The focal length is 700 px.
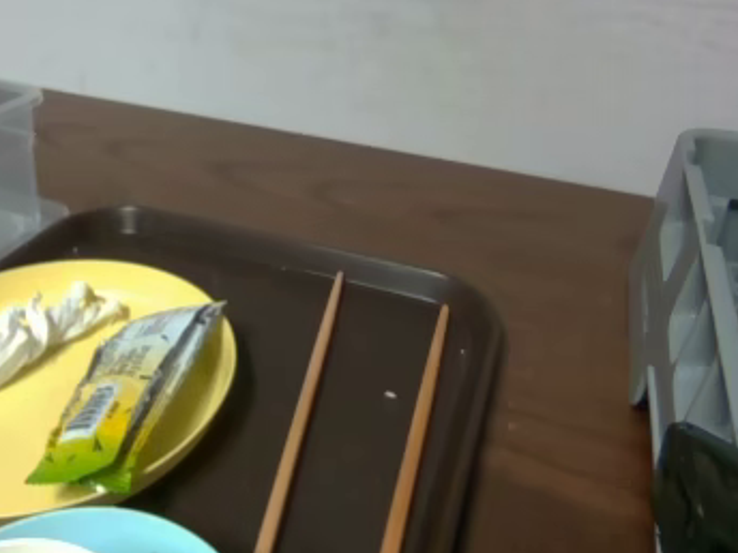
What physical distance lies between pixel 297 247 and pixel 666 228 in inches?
8.60

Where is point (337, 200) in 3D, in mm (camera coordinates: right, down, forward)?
(-26, -60, 547)

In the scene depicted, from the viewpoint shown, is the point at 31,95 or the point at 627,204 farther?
the point at 627,204

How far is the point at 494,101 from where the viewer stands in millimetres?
589

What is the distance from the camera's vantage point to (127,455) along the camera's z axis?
273mm

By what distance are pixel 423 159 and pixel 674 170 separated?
0.24m

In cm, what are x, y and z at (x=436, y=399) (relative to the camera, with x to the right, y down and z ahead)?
(3.3, 6.1, 36.0)

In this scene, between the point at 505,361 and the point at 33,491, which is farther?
the point at 505,361

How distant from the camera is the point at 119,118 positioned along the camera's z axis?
2.173ft

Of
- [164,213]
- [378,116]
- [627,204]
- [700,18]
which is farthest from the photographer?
[378,116]

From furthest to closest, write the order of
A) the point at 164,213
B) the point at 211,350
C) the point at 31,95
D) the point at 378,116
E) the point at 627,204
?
the point at 378,116 > the point at 627,204 > the point at 164,213 > the point at 31,95 > the point at 211,350

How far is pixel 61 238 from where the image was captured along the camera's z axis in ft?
1.47

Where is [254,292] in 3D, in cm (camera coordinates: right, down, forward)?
(-7.1, 1.0, 42.6)

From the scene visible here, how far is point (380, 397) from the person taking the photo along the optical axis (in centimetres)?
35.8

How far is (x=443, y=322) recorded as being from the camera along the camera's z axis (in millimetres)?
410

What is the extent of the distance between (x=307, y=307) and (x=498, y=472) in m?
0.15

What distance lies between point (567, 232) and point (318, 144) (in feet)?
0.79

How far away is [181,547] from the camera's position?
195 mm

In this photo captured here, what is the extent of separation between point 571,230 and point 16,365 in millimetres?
390

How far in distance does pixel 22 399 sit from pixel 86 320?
0.191ft

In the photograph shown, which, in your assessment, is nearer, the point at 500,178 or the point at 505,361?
the point at 505,361

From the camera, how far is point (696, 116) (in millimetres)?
551

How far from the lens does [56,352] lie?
361 millimetres
